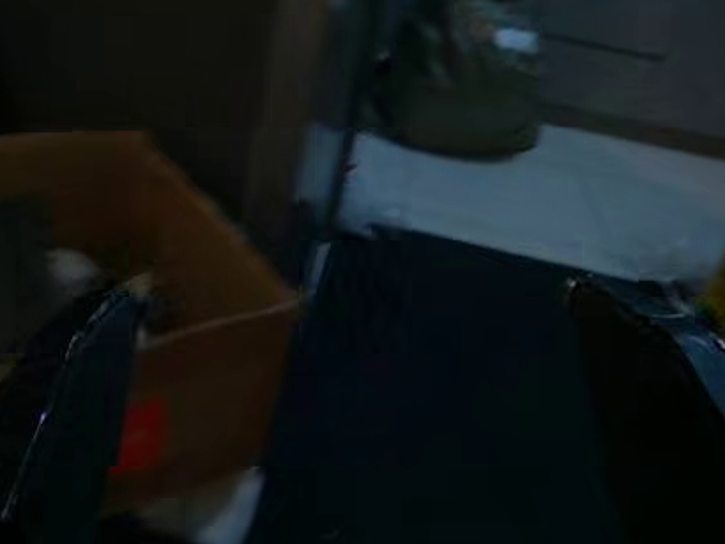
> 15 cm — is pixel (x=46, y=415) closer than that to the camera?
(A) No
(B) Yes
(B) Yes
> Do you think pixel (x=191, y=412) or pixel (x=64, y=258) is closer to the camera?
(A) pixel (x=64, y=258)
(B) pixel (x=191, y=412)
(B) pixel (x=191, y=412)
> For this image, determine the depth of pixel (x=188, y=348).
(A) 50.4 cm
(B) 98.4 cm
(A) 50.4 cm
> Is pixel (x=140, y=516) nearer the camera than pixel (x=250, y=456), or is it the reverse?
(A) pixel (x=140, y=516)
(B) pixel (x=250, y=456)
(B) pixel (x=250, y=456)
